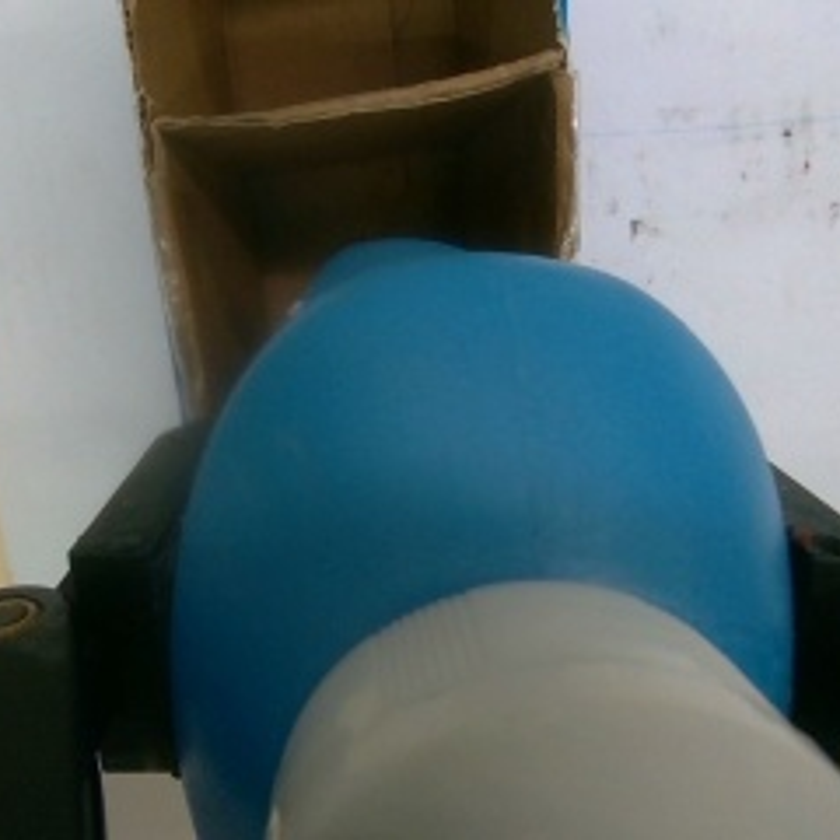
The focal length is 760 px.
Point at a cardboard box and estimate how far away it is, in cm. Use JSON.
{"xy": [355, 120], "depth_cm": 19.2}
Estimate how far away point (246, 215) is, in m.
0.316
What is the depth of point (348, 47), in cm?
32.2
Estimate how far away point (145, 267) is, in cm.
35.0
